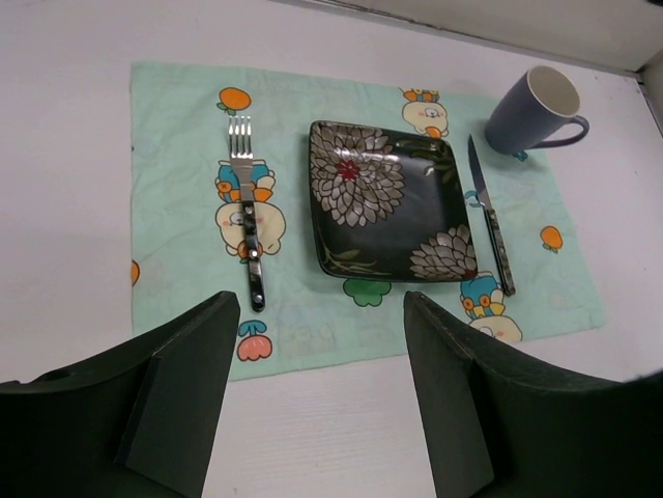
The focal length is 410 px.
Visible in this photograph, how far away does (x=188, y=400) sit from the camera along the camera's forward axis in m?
0.100

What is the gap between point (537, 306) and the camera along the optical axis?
49.8 centimetres

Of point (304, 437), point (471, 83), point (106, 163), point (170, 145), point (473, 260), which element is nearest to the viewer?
point (304, 437)

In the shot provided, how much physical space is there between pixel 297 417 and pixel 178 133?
0.315 m

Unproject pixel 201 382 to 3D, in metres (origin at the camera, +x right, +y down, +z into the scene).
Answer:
(-0.036, 0.035, 0.110)

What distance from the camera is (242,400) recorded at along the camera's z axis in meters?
0.359

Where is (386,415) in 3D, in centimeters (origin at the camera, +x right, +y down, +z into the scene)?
(5.1, 15.6, 39.4)

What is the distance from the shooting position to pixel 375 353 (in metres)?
0.412

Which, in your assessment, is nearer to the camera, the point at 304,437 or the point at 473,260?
the point at 304,437

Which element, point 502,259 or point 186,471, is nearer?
point 186,471

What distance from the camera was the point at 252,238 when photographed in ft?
1.341

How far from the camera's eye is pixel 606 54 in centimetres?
76.9

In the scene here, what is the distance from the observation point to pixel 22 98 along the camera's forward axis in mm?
395

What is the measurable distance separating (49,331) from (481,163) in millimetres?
528

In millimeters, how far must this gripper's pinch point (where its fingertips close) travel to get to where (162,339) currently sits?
64

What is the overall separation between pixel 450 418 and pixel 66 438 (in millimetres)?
74

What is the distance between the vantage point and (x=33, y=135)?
38.6cm

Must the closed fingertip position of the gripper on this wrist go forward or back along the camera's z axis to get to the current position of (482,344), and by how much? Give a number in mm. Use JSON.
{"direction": "back", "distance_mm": 57}

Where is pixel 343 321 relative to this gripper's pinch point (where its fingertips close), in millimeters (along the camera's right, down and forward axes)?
(15, 51, 264)

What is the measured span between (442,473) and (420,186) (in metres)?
0.430

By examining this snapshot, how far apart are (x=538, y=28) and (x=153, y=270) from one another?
734mm

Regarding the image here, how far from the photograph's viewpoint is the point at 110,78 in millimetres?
432

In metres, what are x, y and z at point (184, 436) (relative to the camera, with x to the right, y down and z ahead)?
(-0.037, 0.044, 0.099)

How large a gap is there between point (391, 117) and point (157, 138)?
0.950ft

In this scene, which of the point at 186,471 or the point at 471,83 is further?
the point at 471,83

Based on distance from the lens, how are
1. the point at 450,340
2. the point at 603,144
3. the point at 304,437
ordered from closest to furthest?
the point at 450,340 < the point at 304,437 < the point at 603,144

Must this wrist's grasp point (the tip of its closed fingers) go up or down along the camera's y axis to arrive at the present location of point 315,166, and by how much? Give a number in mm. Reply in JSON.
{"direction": "up", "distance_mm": 114}
